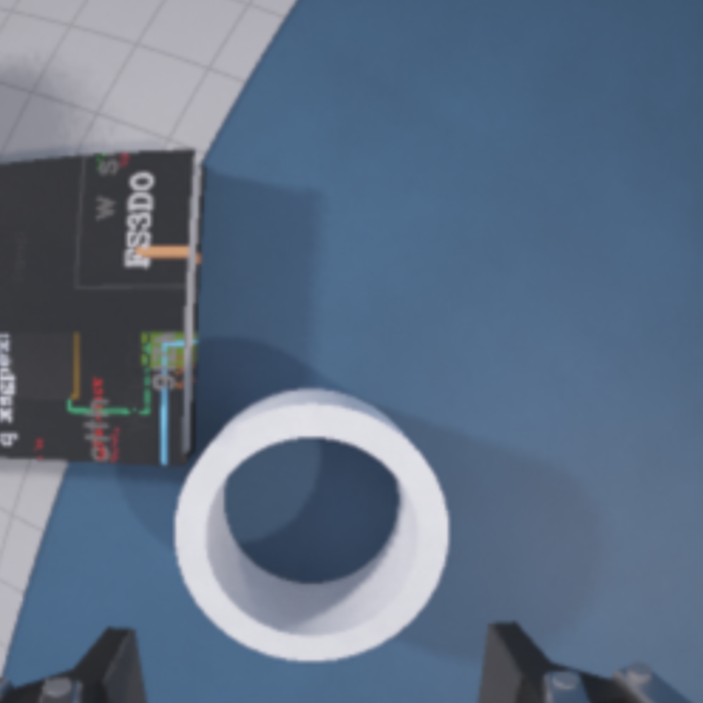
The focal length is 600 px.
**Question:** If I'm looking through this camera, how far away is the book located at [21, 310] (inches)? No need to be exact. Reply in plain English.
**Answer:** Its depth is about 8 inches.

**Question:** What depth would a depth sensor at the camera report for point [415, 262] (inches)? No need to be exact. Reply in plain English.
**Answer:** The camera is 10 inches from point [415, 262].

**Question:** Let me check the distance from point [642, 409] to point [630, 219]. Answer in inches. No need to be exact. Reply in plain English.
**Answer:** 3 inches or so.

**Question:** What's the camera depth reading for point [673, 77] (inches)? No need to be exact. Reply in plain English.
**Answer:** 10 inches, roughly.

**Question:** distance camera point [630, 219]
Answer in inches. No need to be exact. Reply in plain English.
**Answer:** Estimated at 10 inches.

